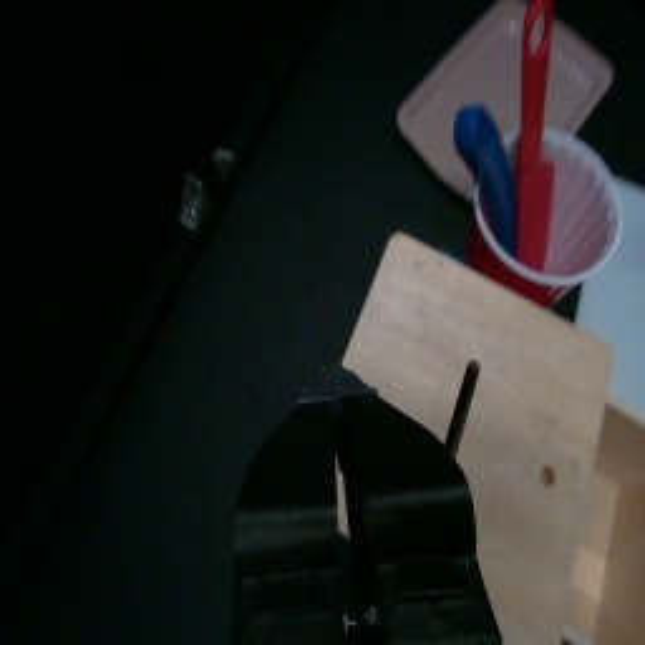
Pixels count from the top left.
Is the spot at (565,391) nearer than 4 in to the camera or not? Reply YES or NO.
NO
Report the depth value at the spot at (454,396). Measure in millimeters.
about 234 mm
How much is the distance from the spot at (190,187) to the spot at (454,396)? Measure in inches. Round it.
about 11 in
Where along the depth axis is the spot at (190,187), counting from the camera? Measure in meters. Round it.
about 0.37 m
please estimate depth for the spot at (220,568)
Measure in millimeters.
about 308 mm
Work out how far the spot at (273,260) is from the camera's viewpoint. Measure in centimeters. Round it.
about 38 cm
